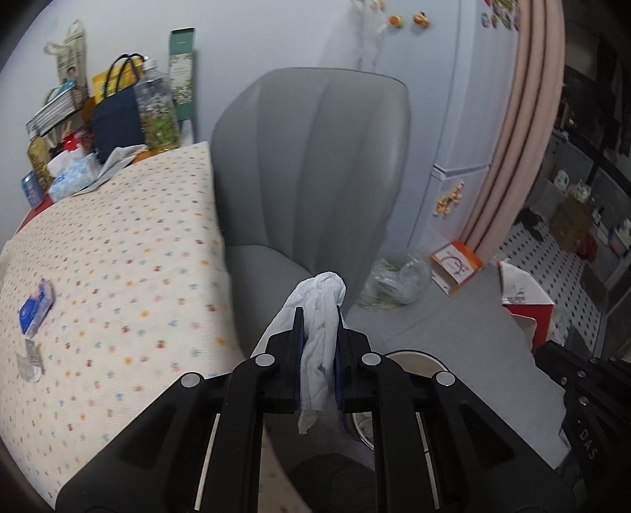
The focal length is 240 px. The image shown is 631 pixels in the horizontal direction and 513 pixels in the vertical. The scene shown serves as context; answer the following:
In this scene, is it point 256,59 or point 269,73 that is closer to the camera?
point 269,73

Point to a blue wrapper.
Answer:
[36, 310]

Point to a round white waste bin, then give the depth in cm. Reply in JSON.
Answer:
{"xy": [414, 357], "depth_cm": 47.7}

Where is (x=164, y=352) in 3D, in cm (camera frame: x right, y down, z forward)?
(-11.9, 7.8, 15.3)

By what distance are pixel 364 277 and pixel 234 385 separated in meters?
0.37

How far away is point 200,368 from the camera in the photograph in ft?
0.49

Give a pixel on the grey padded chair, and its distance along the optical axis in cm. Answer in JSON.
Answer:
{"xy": [312, 158], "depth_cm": 47.3}

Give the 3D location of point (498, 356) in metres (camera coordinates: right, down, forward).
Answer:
(0.859, 0.489, 0.820)

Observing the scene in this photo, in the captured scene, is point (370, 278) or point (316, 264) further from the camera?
point (370, 278)

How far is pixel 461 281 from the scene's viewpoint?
1008 millimetres

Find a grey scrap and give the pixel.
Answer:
(30,361)

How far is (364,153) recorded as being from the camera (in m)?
0.36

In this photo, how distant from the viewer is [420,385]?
6.7 cm

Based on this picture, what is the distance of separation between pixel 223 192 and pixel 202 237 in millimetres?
366

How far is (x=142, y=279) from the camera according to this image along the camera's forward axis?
0.659ft

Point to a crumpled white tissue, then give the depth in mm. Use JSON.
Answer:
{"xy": [322, 312], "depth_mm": 109}

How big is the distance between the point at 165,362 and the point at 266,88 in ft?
1.86

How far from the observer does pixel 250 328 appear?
0.49 meters

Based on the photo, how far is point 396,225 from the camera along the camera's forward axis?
107.4 cm

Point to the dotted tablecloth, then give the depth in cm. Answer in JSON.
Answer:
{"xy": [118, 245], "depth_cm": 23.4}

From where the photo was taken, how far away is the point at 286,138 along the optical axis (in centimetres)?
48.9

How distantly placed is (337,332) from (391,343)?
930mm

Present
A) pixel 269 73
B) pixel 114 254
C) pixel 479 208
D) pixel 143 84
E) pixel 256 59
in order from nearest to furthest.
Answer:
pixel 114 254 < pixel 143 84 < pixel 269 73 < pixel 256 59 < pixel 479 208
